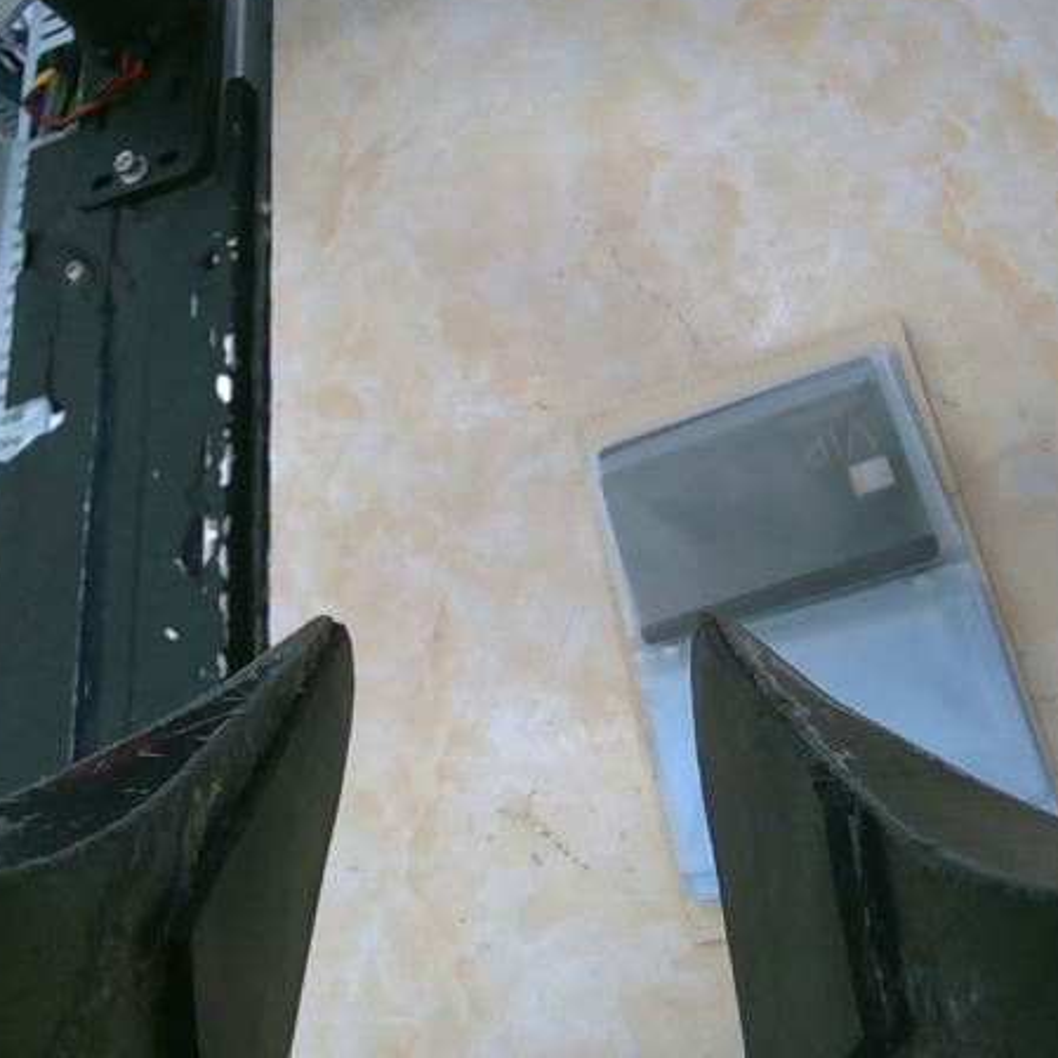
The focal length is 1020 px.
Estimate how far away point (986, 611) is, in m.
0.266
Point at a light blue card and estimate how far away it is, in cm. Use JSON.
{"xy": [901, 677], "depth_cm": 26.7}
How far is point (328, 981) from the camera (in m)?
0.311
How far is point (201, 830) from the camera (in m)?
0.081
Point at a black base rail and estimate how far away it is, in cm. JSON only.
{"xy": [137, 399], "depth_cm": 40.3}
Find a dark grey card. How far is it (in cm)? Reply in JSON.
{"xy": [769, 500], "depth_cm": 29.0}
